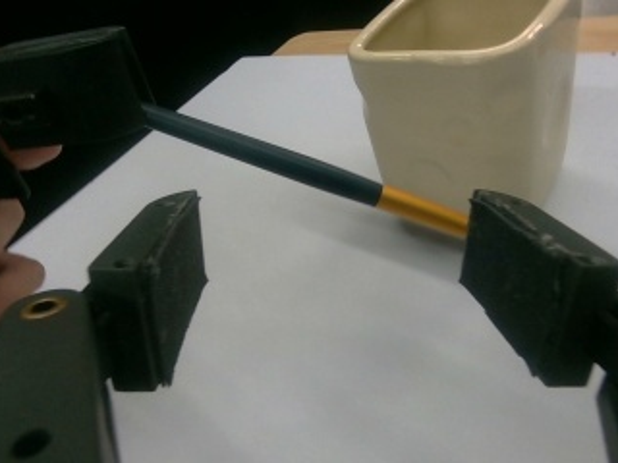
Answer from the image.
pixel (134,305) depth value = 7.1 cm
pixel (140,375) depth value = 7.6 cm
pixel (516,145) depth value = 17.4 cm
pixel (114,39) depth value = 10.6 cm
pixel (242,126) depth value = 41.7 cm
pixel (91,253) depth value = 35.4 cm
